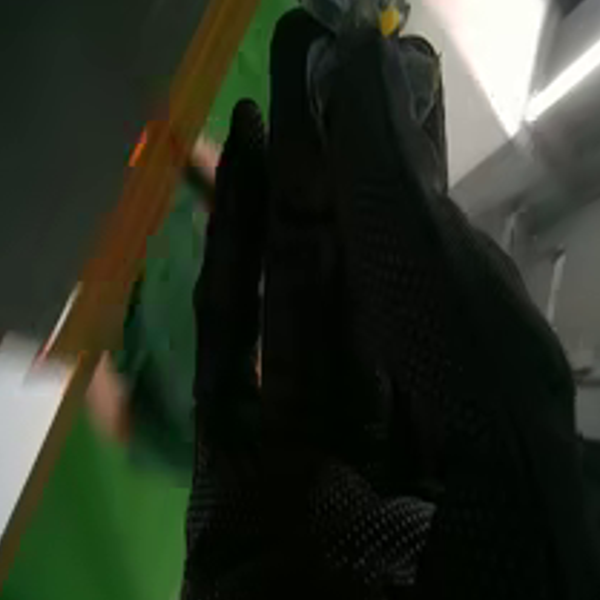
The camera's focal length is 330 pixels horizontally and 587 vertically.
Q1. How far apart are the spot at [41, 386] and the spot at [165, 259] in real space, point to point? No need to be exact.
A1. 24 in

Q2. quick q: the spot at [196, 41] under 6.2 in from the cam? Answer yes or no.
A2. No

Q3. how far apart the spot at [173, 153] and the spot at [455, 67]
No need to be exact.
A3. 128 in

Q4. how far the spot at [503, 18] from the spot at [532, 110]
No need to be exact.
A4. 25 in

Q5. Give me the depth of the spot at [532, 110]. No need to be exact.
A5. 115 in

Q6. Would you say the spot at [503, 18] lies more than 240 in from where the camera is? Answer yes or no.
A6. No

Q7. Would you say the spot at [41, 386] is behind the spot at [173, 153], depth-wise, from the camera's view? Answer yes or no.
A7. No

